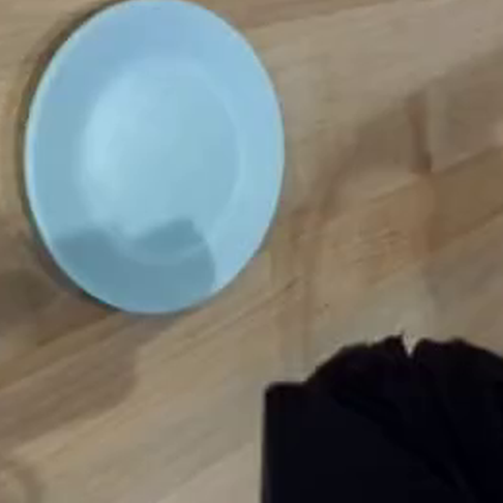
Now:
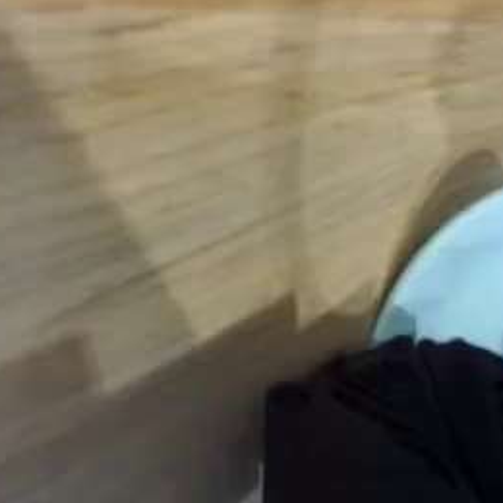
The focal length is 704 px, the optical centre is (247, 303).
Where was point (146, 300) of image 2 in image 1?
out of view
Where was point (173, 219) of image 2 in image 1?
out of view
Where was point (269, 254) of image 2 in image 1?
out of view
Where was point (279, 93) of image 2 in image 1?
out of view
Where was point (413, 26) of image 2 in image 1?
out of view
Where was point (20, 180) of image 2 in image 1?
out of view
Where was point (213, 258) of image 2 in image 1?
out of view
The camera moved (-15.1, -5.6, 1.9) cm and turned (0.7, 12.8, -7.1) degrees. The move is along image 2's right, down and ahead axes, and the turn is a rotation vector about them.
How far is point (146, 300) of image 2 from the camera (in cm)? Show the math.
In image 1: out of view, so can't triangulate
Depth ≈ 12.4 cm
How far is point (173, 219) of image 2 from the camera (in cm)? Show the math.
In image 1: out of view, so can't triangulate
Depth ≈ 12.3 cm
